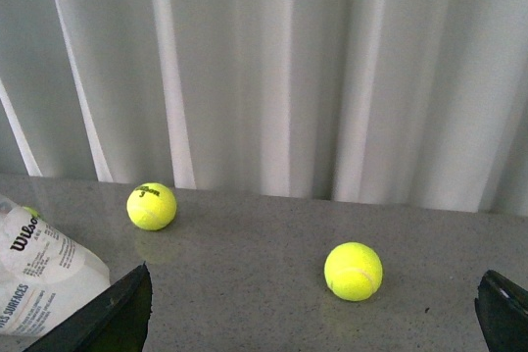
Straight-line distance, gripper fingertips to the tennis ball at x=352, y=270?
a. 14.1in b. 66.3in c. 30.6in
a. 14.1in
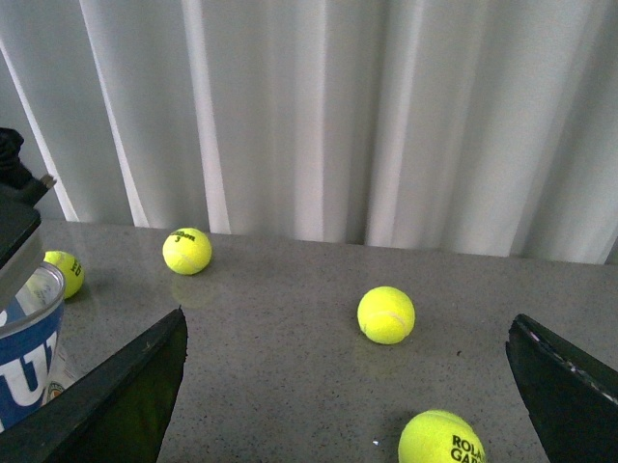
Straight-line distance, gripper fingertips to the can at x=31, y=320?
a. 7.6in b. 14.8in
a. 7.6in
